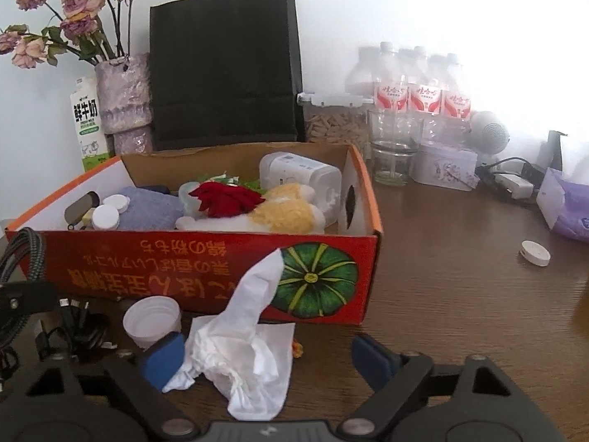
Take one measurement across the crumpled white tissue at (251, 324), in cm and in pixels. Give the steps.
Physical size ≈ 8.7 cm
Opposite edges: (224, 396), (279, 250)
Size in pixels = √((279 - 224)² + (396 - 250)²) = 156 px
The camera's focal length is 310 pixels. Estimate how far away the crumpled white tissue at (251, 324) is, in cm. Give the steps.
Distance from the camera = focal length · physical size / size in pixels = 310 · 8.7 / 156 = 17.3 cm
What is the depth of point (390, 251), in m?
0.28
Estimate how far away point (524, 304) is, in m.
0.20
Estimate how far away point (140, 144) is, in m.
0.53
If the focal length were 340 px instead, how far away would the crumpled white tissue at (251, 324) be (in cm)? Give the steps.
Distance from the camera = focal length · physical size / size in pixels = 340 · 8.7 / 156 = 19.0 cm
